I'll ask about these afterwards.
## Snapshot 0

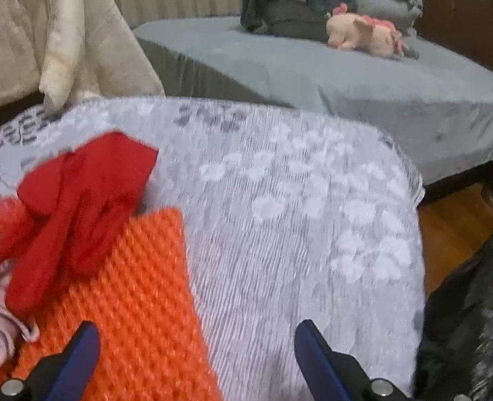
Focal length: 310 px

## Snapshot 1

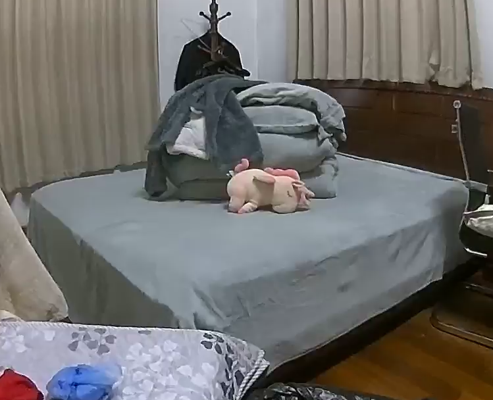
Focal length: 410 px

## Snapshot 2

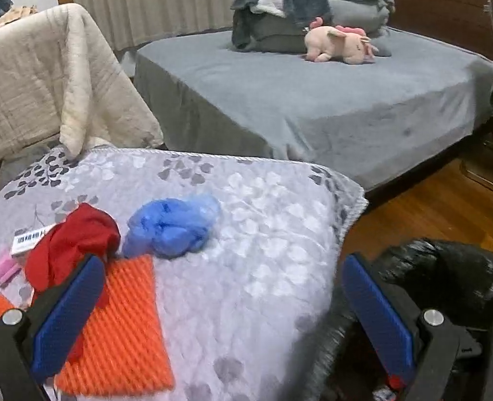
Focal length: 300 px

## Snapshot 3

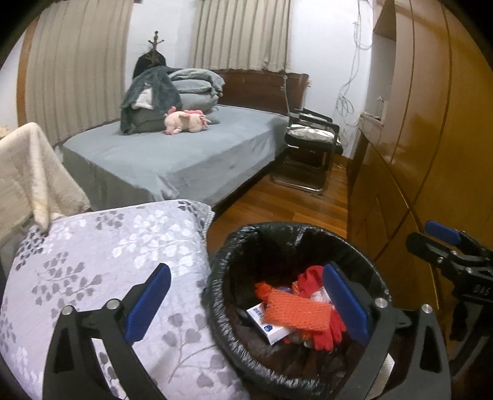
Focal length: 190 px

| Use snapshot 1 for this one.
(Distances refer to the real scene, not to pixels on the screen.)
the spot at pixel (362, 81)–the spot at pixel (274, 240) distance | 76.0 in |
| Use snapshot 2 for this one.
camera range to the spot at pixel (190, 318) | 9.9 in |
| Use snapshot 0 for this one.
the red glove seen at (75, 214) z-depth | 6.2 in |
